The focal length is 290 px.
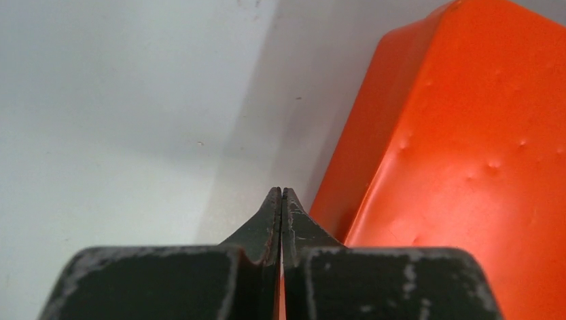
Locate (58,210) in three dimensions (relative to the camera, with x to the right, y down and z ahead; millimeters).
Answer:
(-129, 29, 166)

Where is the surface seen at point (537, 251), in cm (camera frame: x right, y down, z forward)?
(11.1, 4.0, 12.5)

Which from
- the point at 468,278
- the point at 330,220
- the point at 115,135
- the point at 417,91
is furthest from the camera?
the point at 115,135

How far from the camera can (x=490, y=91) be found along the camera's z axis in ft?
0.352

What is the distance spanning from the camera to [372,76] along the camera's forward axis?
151mm

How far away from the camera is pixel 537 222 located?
0.122m

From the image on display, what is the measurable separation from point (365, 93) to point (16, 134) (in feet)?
0.607

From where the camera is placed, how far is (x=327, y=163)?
17.6cm

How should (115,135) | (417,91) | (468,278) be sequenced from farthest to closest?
(115,135) → (417,91) → (468,278)

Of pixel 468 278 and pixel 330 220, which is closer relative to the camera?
pixel 468 278

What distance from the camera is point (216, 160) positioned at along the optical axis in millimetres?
169

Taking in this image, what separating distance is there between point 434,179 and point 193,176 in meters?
0.125

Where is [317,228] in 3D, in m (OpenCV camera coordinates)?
(0.011, 0.022, 0.093)

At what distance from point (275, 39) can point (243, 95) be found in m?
0.034

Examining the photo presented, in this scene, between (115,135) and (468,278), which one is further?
(115,135)

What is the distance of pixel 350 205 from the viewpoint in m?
0.118

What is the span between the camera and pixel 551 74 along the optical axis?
111 millimetres

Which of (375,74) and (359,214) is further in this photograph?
(375,74)

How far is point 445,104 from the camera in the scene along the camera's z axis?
106mm

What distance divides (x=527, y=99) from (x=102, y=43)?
0.632ft

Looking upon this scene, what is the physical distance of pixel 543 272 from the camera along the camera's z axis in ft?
0.422

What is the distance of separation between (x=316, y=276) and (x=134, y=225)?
17.1 cm

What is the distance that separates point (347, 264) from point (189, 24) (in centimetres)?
15.2
